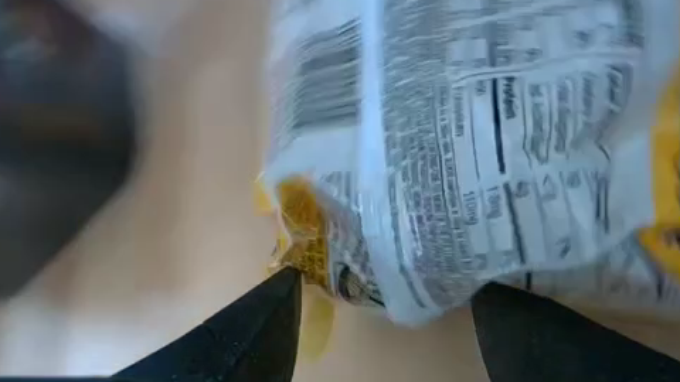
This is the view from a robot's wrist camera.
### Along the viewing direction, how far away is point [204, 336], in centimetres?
7.0 centimetres

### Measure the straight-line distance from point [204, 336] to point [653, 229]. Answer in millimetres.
82 millimetres

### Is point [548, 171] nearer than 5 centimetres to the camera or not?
No

